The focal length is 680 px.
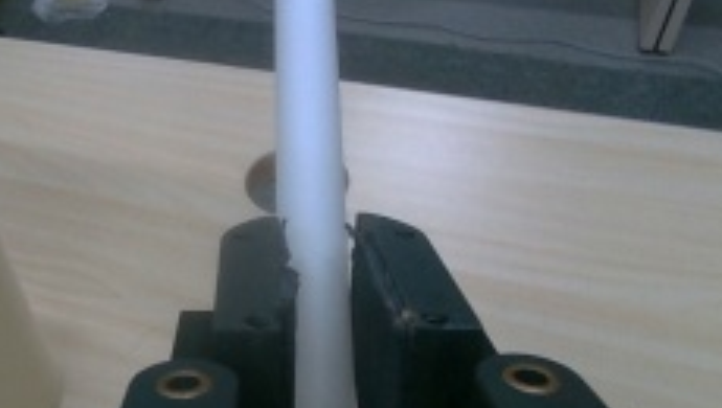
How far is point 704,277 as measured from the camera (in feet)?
0.972

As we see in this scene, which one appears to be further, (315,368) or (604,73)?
(604,73)

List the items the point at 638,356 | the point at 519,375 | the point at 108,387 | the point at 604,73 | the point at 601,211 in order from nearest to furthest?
1. the point at 519,375
2. the point at 108,387
3. the point at 638,356
4. the point at 601,211
5. the point at 604,73

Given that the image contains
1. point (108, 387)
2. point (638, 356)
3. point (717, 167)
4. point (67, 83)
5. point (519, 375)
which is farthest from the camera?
point (67, 83)

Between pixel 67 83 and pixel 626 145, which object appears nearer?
pixel 626 145

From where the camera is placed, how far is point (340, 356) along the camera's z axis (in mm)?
91

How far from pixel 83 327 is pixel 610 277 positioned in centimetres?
21.5

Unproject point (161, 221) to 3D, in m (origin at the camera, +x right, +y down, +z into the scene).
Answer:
(-0.093, 0.008, 0.308)

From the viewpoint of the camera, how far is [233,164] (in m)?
0.337

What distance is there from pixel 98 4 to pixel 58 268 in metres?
1.563

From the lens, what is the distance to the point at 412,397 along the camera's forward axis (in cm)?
7.6

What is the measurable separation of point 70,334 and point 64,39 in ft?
4.838

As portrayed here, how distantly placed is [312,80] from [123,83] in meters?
0.297

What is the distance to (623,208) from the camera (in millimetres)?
323

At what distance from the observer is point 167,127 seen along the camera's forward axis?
356 millimetres

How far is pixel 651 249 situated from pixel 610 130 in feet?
0.259

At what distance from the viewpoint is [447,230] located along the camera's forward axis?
31.0 centimetres

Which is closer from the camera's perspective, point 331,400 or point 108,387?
point 331,400

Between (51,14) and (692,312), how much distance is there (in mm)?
1692

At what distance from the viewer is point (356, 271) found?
93 millimetres

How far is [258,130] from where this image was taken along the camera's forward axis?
1.169 ft

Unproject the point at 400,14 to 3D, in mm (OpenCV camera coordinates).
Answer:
(85, -450, 1667)

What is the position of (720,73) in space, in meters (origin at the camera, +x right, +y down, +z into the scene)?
(0.720, -0.264, 1.525)
